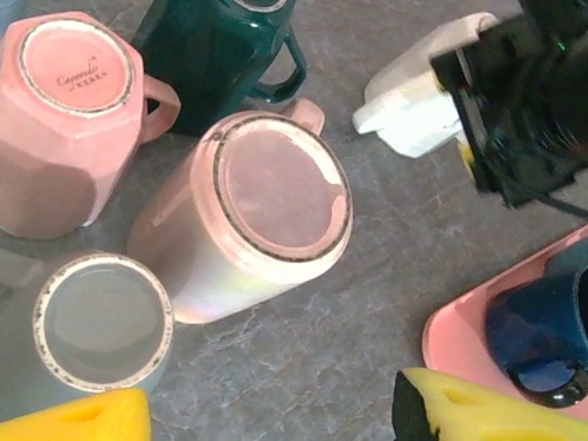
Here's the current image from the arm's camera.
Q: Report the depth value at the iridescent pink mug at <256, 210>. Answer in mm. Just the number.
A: 237
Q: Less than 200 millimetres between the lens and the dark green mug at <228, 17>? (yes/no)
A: no
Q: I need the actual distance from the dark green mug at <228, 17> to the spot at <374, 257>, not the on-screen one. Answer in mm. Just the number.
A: 216
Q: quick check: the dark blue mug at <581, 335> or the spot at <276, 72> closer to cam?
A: dark blue mug at <581, 335>
